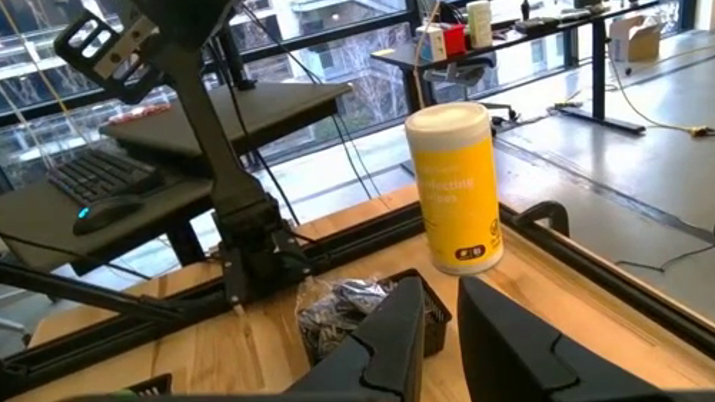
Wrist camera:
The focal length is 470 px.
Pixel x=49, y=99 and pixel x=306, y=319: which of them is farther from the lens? pixel x=49, y=99
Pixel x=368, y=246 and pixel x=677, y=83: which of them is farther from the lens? pixel x=677, y=83
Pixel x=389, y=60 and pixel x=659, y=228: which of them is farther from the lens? pixel x=389, y=60
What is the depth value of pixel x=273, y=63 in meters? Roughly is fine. 3.6
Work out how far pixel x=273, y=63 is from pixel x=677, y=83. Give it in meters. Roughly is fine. 3.1
